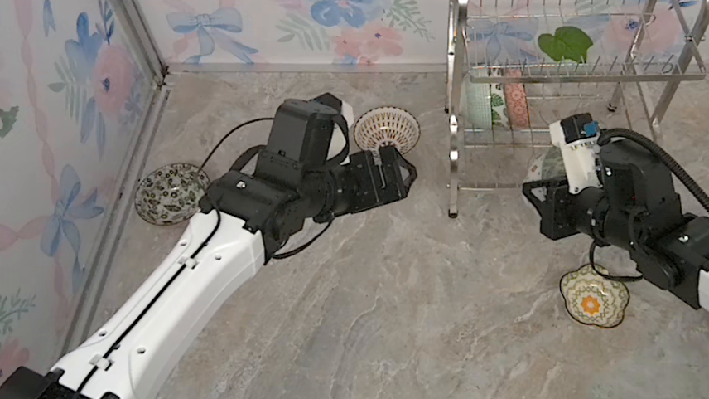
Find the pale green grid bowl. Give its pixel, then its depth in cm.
(475, 94), 101.8 cm
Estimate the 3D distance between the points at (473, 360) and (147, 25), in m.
0.852
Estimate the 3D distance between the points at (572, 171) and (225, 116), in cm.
68.8
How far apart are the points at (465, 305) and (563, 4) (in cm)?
58.9
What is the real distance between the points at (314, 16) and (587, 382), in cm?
78.1
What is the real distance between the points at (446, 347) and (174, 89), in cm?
73.2
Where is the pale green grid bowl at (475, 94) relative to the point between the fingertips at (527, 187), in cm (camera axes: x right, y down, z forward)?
-5.3, -13.7, 18.0
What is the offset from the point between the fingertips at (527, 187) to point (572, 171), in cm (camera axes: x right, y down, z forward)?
3.8, -2.7, -9.6
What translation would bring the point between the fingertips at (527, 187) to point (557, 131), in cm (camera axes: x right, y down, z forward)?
2.2, -7.5, -8.2
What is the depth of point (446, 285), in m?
0.944
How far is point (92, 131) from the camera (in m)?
1.051
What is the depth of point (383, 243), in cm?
98.7
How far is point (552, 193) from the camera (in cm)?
72.8
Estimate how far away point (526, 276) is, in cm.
95.7
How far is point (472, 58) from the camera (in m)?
1.245
